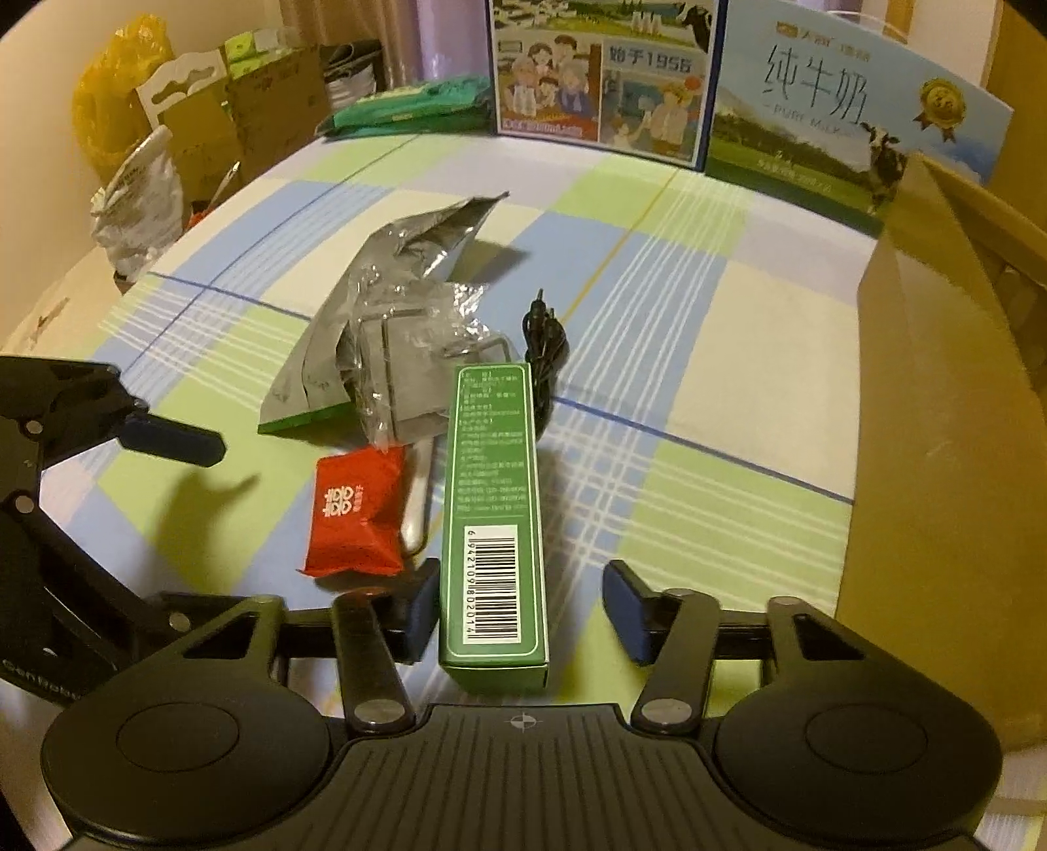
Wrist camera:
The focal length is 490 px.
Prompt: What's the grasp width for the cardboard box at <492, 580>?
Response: Roughly 3.0 centimeters

